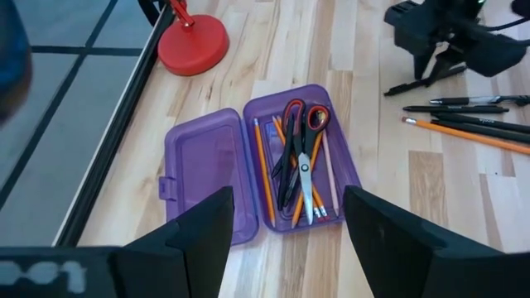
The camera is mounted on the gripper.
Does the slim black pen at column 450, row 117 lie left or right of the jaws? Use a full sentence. From the hand's current position, the slim black pen at column 450, row 117 is to the right.
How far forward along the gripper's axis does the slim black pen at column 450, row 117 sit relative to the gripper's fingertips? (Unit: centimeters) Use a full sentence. The approach depth from the fingertips to the slim black pen at column 450, row 117 is about 30.1 centimeters.
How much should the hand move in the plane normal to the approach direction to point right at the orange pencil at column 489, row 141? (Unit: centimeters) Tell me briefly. The gripper should go 30.7 centimeters right and 6.0 centimeters down.
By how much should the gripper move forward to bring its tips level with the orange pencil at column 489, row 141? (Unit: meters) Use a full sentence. The forward distance from the fingertips along the gripper's axis to the orange pencil at column 489, row 141 is 0.267 meters.
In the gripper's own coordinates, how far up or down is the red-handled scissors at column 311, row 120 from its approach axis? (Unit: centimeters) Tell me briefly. The gripper should go 4.2 centimeters down.
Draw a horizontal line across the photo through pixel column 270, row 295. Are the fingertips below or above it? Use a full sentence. In the photo, the fingertips are above pixel column 270, row 295.
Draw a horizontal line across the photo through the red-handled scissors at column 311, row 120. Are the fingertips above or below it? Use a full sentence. In the photo, the fingertips are below the red-handled scissors at column 311, row 120.
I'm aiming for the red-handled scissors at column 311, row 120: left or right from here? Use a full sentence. To bring the tool in line with the red-handled scissors at column 311, row 120, nudge it right.
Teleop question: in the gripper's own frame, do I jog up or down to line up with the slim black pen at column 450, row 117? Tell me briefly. Move down.
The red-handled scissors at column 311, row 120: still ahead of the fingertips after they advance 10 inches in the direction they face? Yep
